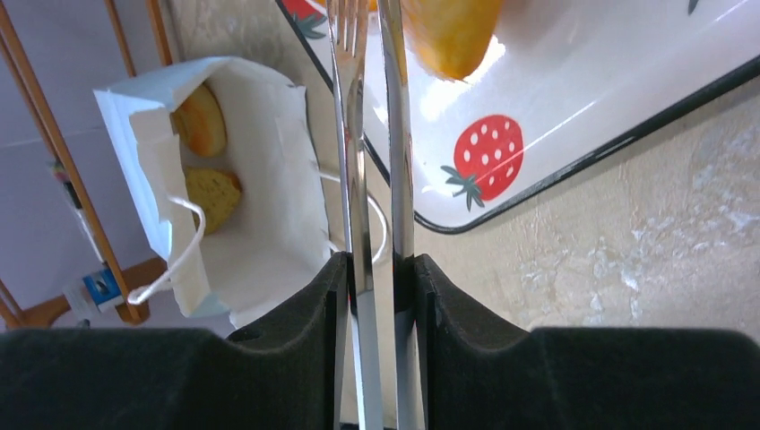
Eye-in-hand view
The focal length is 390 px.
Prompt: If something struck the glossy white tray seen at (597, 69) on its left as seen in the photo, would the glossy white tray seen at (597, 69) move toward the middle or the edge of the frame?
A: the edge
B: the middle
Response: A

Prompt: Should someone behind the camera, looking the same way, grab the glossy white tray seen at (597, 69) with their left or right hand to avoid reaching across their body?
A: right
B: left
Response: A

